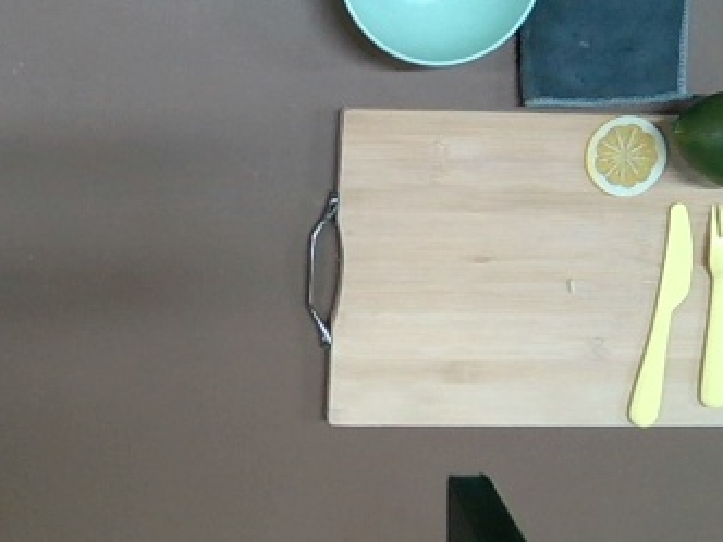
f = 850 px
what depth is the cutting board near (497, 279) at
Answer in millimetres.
Around 611 mm.
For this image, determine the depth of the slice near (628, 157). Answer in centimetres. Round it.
The depth is 60 cm.
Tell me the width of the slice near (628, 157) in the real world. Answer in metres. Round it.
I'd say 0.06 m.
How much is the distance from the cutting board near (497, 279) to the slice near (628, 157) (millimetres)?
~127 mm
